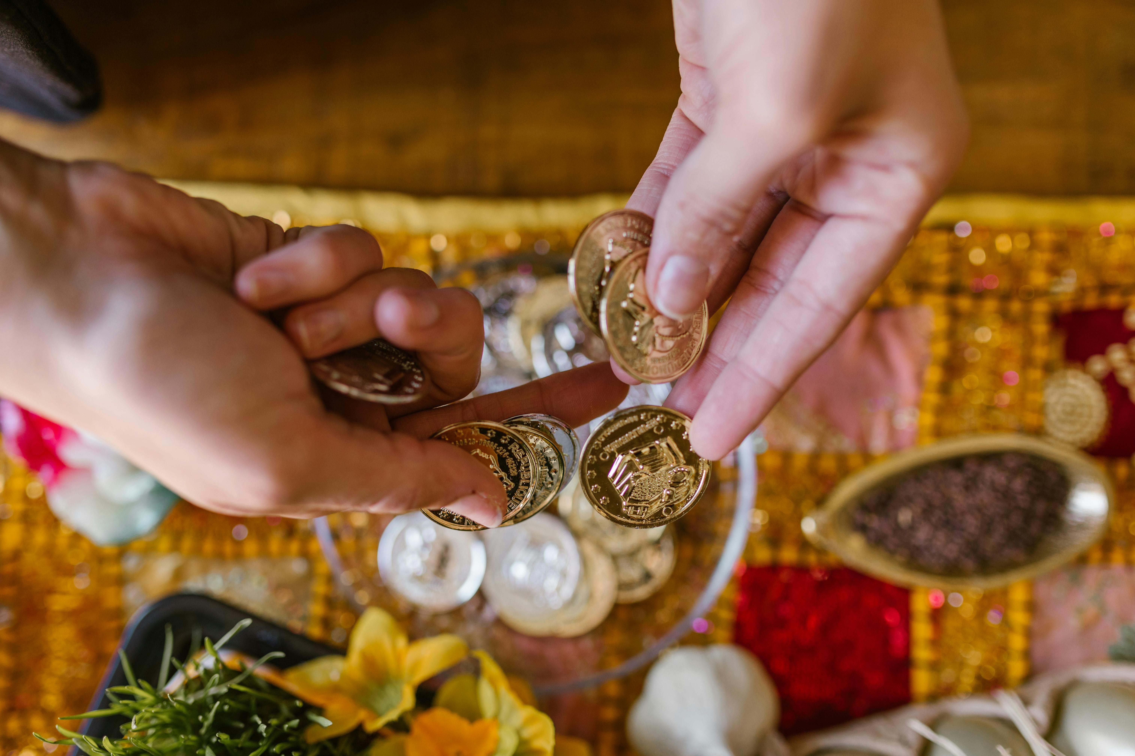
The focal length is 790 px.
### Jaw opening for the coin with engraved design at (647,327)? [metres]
roughly 0.040 metres

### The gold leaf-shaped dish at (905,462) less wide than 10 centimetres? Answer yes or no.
yes

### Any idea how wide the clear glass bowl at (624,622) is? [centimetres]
roughly 18.7 centimetres

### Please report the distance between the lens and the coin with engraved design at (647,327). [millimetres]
roughly 262 millimetres

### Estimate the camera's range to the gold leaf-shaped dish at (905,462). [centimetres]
roughly 35.6 centimetres

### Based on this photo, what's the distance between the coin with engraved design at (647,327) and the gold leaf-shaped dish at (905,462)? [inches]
roughly 6.5 inches

